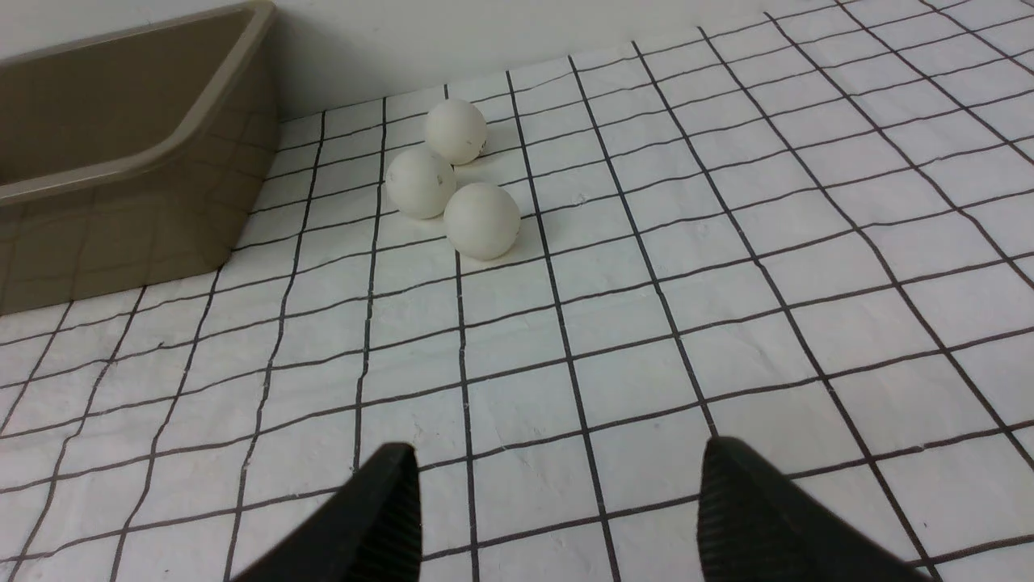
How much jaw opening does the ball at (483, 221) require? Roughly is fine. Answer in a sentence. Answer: For the ball at (483, 221), the width is 4 cm.
